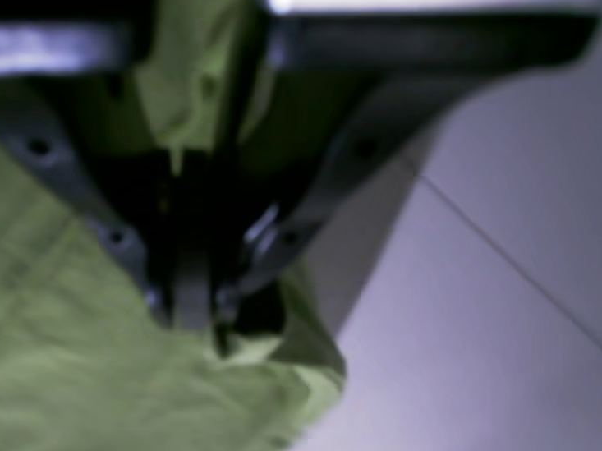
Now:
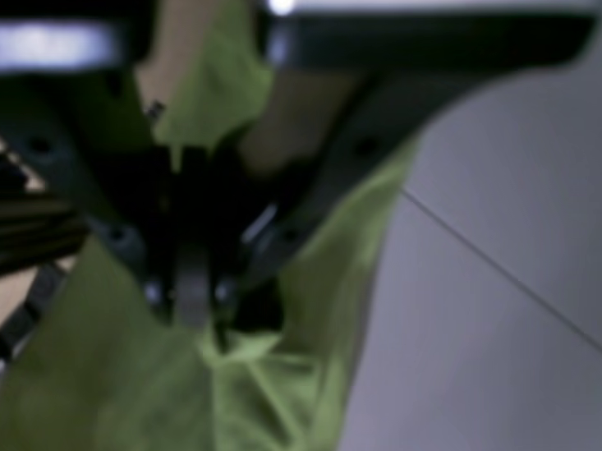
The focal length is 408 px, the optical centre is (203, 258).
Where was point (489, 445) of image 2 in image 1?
[327, 289]
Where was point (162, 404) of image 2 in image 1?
[23, 265]
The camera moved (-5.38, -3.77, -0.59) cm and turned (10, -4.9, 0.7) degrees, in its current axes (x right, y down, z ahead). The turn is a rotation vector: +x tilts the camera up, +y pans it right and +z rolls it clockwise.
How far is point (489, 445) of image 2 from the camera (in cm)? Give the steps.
Match in image 1: (327, 289)
Lens distortion: too large to triangulate
Depth by eye ≈ 21.4 cm
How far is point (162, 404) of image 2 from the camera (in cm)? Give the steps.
Match in image 1: (23, 265)
Lens distortion: too large to triangulate
Depth by eye ≈ 23.7 cm
